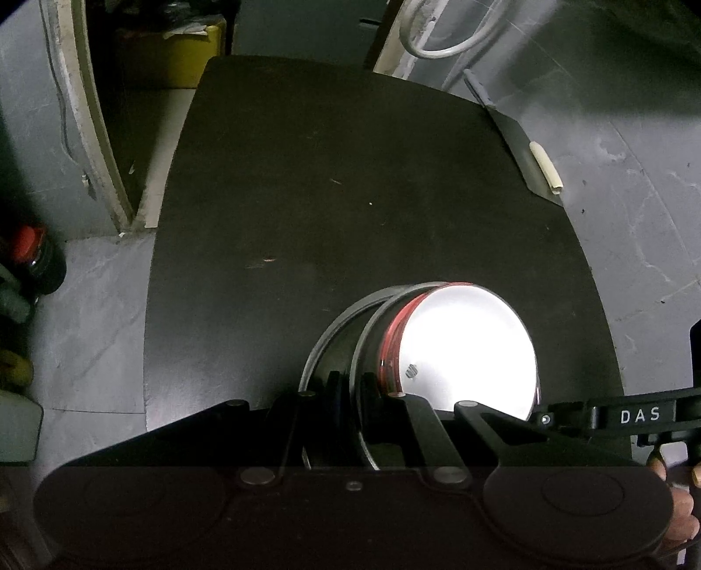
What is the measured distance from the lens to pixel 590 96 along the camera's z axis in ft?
0.993

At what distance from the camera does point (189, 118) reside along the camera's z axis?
0.834ft

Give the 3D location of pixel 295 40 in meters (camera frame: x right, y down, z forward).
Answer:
(-0.191, -0.820, 0.777)

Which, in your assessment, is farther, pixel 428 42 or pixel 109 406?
pixel 109 406

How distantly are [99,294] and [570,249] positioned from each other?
3.931 feet

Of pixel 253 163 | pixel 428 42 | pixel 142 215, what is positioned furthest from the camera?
pixel 142 215

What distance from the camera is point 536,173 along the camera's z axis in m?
0.394

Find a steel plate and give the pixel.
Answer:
[324,347]

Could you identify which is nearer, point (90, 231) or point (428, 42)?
point (428, 42)

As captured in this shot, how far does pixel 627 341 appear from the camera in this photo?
0.305 metres

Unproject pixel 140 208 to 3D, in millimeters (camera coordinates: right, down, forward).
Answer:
(-769, -333, 957)

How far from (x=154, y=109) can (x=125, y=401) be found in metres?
1.278

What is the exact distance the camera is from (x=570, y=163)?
0.370 m

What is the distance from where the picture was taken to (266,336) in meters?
0.205

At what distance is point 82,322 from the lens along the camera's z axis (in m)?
0.768

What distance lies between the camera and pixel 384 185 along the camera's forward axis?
288 mm

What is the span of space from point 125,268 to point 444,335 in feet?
3.526

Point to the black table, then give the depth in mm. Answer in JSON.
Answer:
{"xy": [351, 176], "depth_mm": 280}

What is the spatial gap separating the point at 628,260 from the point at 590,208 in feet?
0.305
